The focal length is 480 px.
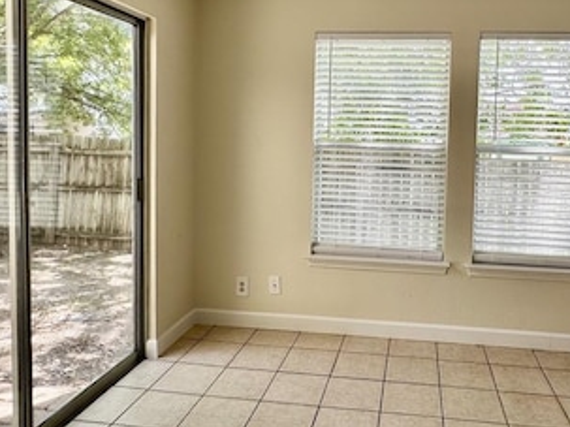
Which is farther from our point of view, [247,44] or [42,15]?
[247,44]

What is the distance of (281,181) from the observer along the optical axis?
3382 millimetres

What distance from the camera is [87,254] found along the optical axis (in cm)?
272

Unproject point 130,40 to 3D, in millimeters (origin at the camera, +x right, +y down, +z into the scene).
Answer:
(-883, -1038, 2877)

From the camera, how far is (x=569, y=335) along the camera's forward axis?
9.86ft

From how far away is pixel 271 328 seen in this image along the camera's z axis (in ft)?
11.7

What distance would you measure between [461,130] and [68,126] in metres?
2.26

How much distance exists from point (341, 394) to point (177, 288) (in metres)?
1.36

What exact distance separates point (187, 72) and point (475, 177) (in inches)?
81.5

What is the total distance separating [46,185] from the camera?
2.34 metres

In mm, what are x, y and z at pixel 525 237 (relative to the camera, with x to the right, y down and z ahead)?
(1607, 158, 2983)

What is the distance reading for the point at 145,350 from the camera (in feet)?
10.5

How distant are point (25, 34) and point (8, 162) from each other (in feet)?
1.75

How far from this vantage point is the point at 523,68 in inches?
110

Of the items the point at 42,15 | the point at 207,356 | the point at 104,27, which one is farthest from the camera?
the point at 207,356

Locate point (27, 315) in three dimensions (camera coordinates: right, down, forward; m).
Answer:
(-1.06, 0.41, 2.26)

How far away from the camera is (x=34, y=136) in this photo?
222 cm

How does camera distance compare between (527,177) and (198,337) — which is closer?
(527,177)

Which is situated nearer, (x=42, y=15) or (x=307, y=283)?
(x=42, y=15)

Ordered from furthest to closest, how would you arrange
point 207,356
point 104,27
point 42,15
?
point 207,356
point 104,27
point 42,15

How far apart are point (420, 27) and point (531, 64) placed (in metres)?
0.76

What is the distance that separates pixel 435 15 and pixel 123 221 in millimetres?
2332

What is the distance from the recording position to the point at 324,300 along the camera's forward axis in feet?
11.3
